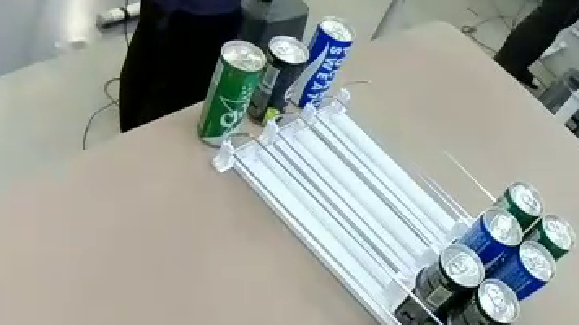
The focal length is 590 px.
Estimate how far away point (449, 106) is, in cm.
98.4
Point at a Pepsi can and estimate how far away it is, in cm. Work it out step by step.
Pixel: (527, 268)
Opposite edges: (508, 253), (545, 285)
Size in the image = √((545 - 508)² + (285 - 253)²) = 49 px
Actual size ≈ 5.4 cm
Distance = focal length · actual size / size in the image = 590 · 5.4 / 49 = 65.0 cm
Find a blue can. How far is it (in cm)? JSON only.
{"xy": [332, 39], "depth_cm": 74.0}
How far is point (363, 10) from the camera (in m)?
2.903
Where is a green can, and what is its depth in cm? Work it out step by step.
Pixel: (241, 64)
Opposite edges: (208, 86), (249, 100)
Size in the image = √((249 - 208)² + (100 - 86)²) = 43 px
Actual size ≈ 5.0 cm
Distance = focal length · actual size / size in the image = 590 · 5.0 / 43 = 68.6 cm
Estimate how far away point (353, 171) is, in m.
0.785
